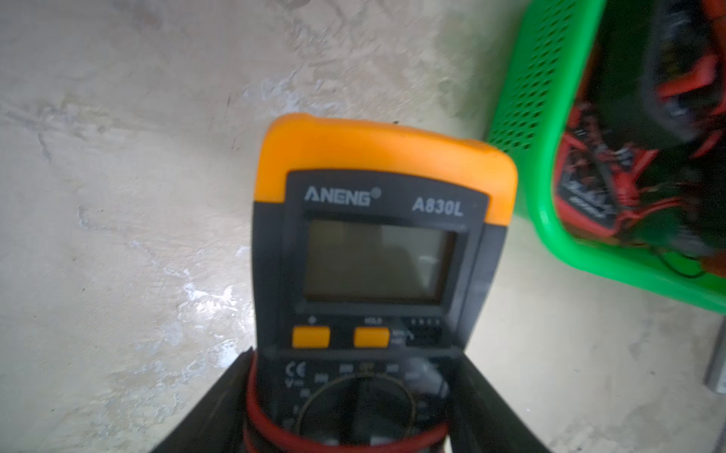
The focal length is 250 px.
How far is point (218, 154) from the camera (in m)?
0.19
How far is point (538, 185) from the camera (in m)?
0.16
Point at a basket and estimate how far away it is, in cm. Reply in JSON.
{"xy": [560, 24], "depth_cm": 17.6}
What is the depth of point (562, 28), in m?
0.17
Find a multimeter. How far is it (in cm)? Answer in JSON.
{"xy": [384, 205], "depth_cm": 6.1}
